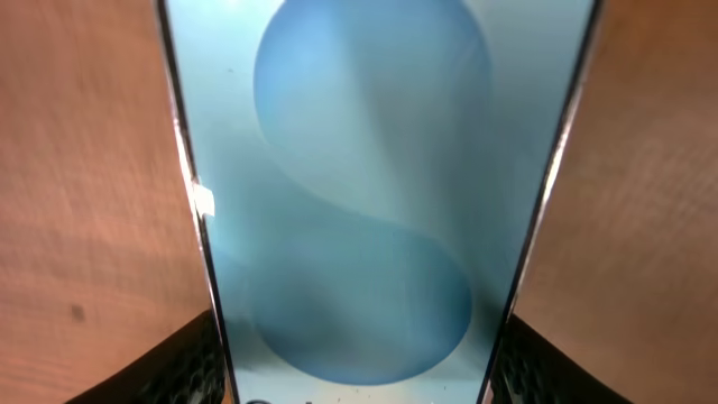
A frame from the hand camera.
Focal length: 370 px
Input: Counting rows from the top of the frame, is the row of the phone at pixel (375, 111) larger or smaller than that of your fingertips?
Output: smaller
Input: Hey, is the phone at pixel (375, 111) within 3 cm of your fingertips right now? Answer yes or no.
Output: no
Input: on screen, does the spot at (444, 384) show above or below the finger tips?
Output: below
